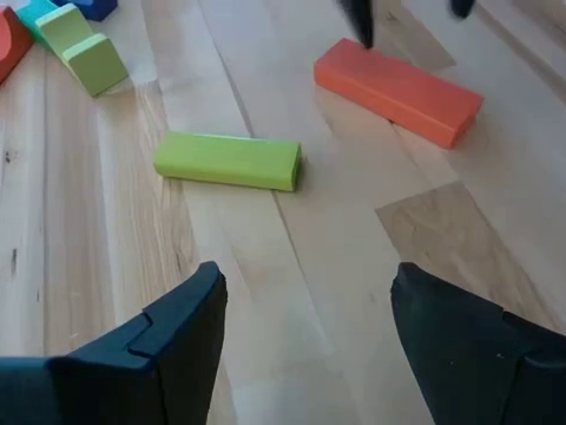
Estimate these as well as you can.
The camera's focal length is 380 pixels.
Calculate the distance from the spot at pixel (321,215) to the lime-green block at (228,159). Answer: about 5.5 centimetres
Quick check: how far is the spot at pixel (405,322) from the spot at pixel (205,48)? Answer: about 23.6 centimetres
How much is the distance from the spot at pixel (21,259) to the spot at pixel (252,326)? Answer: about 12.8 centimetres
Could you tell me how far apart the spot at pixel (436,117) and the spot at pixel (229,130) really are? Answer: about 11.2 centimetres
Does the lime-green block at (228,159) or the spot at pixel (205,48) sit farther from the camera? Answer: the spot at pixel (205,48)
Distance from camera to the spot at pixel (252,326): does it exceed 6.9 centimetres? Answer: yes
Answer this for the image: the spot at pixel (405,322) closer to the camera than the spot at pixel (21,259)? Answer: yes
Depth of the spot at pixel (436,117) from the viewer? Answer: about 19.1 centimetres
